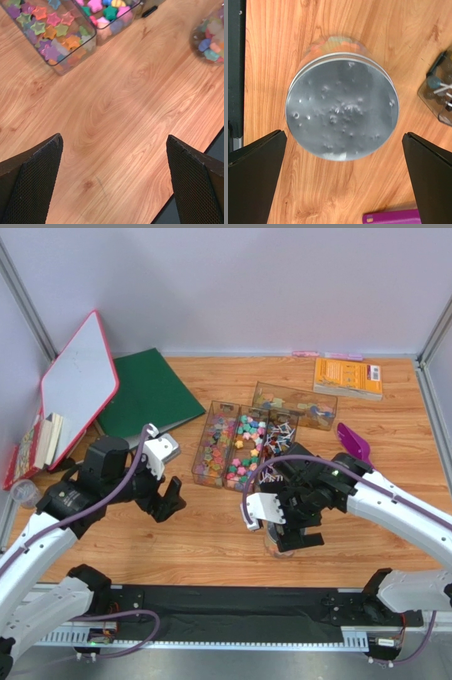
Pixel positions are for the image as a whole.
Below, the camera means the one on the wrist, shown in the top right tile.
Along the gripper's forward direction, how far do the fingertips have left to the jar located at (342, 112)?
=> 11 millimeters.
